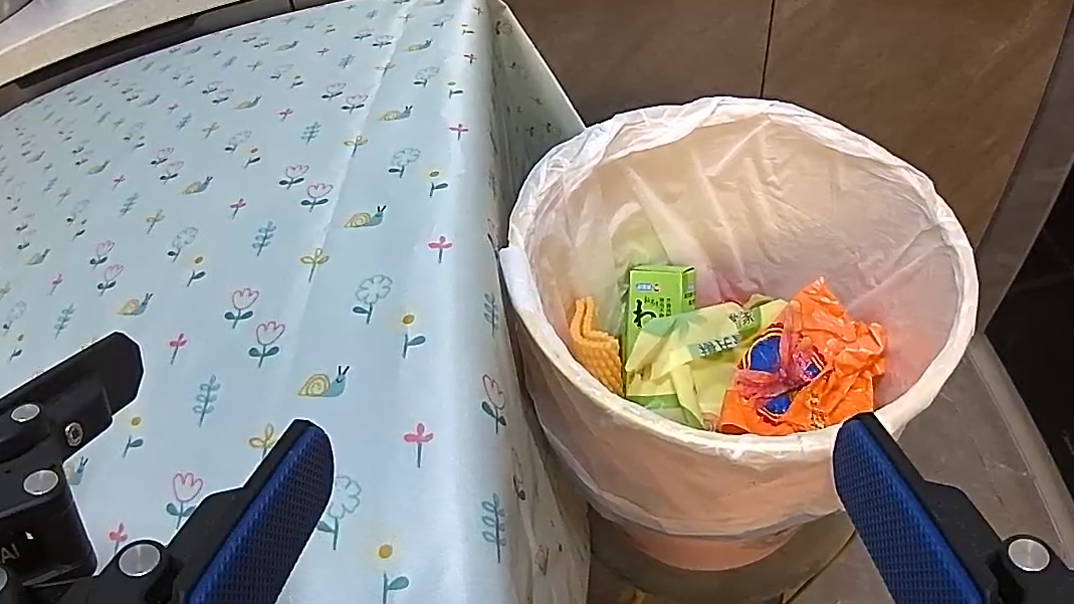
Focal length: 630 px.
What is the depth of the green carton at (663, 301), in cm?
44.6
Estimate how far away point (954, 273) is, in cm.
28.9
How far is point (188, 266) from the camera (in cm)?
28.0
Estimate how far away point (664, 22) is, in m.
0.628
